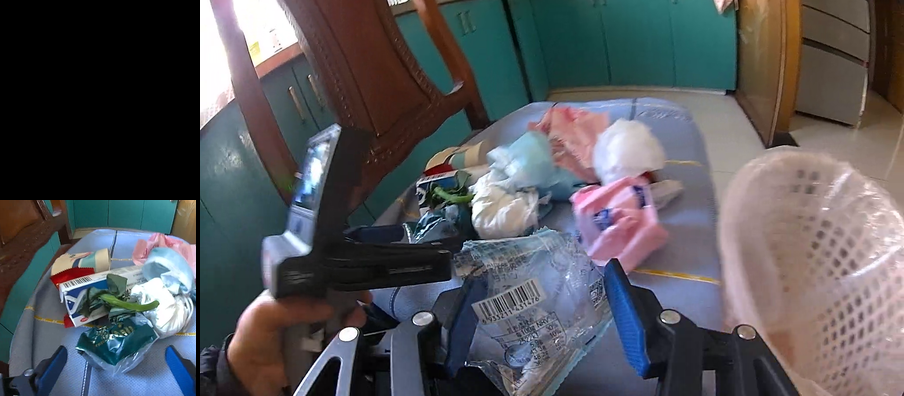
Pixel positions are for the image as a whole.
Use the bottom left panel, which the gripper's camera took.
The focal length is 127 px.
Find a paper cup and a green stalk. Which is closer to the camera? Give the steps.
Paper cup: at (84, 262), depth ≈ 16.6 cm
Green stalk: at (129, 304), depth ≈ 11.6 cm
Depths: 11.6 < 16.6
Closer to the camera: green stalk
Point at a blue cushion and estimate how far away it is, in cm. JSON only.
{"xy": [121, 389], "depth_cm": 11.6}
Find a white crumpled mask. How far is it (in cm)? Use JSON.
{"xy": [168, 307], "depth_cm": 11.9}
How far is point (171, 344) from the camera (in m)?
0.145
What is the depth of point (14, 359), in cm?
10.6
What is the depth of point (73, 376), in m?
0.122
